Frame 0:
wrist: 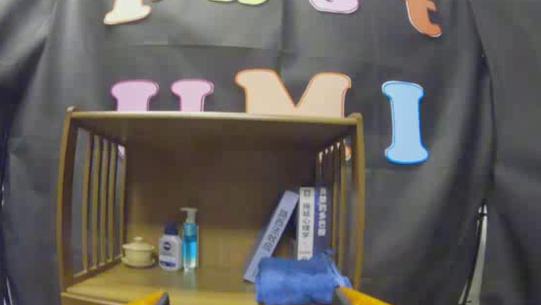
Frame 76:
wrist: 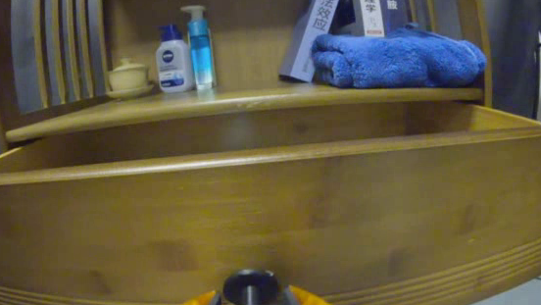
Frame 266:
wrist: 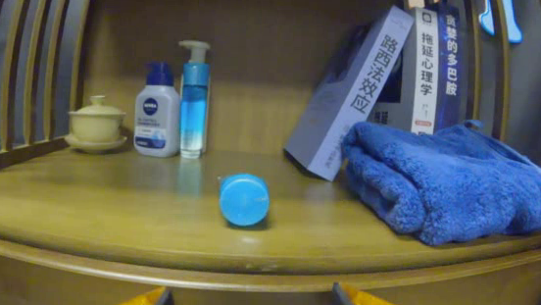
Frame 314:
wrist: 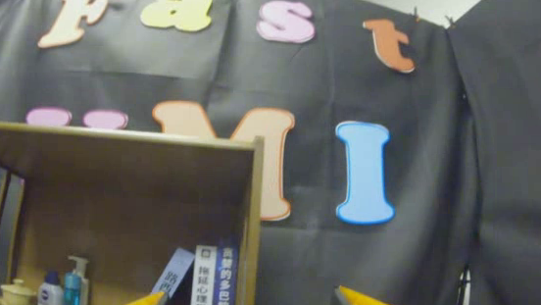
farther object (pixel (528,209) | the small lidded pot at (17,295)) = pixel (528,209)
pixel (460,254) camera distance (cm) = 77
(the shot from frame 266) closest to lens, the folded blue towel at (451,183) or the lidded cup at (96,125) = folded blue towel
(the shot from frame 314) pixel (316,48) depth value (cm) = 96
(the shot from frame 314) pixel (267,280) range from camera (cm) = 66
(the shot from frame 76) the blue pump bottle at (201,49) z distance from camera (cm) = 53
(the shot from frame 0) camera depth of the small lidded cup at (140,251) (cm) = 73
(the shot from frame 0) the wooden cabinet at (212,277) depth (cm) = 71
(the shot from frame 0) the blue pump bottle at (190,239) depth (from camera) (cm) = 77
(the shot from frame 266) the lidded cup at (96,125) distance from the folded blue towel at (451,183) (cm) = 40
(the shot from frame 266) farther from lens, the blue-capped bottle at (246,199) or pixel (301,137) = pixel (301,137)
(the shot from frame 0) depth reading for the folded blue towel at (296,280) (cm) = 53
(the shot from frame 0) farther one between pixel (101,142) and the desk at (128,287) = pixel (101,142)
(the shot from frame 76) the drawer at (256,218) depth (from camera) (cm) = 15
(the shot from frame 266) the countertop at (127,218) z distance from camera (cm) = 19
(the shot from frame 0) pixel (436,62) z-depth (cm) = 106
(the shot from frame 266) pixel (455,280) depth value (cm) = 16
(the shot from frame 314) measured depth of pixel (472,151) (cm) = 91
